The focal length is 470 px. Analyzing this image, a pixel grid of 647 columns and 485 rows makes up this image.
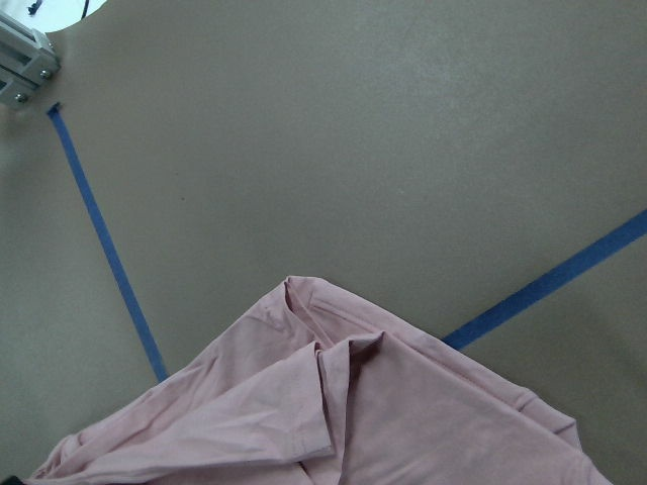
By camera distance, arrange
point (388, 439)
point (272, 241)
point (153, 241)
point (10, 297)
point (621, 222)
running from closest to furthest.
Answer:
point (621, 222)
point (388, 439)
point (272, 241)
point (153, 241)
point (10, 297)

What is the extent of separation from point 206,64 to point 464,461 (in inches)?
12.69

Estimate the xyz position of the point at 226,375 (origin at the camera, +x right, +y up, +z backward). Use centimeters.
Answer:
(-6.4, -8.8, -30.5)

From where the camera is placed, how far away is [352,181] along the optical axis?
29.8 centimetres

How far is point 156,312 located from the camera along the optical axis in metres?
0.335

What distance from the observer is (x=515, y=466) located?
0.233 meters

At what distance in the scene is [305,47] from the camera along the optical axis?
0.330 metres

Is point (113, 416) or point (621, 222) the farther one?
point (113, 416)

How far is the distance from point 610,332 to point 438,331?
0.084 metres

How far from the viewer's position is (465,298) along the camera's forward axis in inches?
10.21

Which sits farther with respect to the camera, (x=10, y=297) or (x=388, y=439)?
(x=10, y=297)

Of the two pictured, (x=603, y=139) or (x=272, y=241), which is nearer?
(x=603, y=139)

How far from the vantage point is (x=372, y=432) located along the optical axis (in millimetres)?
262

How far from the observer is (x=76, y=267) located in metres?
0.371

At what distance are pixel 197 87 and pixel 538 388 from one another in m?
0.308

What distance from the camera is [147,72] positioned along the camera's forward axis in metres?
0.383

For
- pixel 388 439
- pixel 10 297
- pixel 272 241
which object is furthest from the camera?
pixel 10 297

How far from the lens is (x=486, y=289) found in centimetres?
25.6

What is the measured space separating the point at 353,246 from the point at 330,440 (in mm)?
114

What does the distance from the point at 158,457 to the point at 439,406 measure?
18.0cm

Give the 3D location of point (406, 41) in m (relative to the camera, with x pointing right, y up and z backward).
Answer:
(0.053, 0.129, -0.302)

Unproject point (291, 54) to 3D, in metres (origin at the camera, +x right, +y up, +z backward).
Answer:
(-0.024, 0.134, -0.334)

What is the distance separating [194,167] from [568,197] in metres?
0.249
